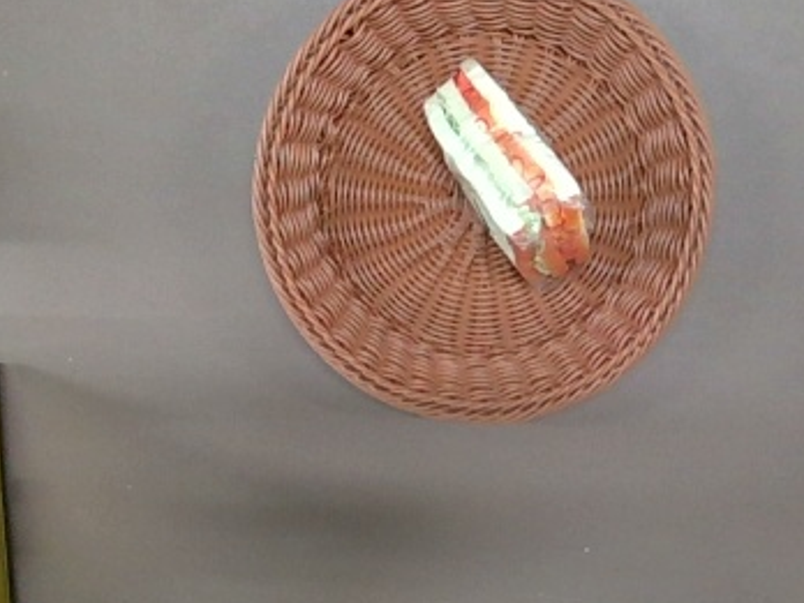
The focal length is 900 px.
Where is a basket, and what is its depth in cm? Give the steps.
Position in the image: (391, 276)
Edge pixels: (255, 187), (712, 187)
Apparent span = 712 - 255 = 457 px
Actual span ≈ 29.3 cm
Depth = focal length · actual span / apparent span = 900 · 29.3 / 457 = 57.7 cm
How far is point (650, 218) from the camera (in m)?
0.606
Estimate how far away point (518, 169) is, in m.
0.516
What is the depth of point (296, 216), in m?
0.603
